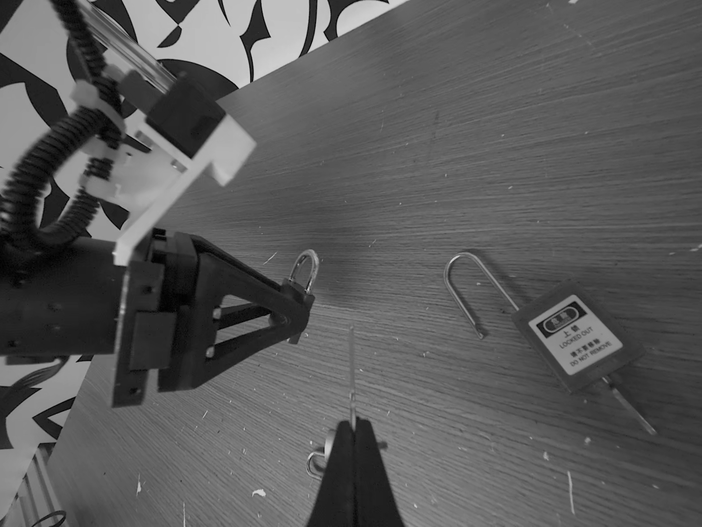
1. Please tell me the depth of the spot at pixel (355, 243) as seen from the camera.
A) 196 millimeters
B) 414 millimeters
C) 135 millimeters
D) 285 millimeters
D
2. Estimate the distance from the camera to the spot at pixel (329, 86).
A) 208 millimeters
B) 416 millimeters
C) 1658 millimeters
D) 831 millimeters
B
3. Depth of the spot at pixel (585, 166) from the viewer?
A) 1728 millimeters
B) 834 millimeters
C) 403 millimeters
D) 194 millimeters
D
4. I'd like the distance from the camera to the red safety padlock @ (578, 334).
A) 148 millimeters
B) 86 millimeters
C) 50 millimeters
A
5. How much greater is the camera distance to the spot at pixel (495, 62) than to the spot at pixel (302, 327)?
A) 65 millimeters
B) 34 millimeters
A
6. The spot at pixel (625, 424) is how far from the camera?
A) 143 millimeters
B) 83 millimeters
A
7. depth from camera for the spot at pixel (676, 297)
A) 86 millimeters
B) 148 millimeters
B
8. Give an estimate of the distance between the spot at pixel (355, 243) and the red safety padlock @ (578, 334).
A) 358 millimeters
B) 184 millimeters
B
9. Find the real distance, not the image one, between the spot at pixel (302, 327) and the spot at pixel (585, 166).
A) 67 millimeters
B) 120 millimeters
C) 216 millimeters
C
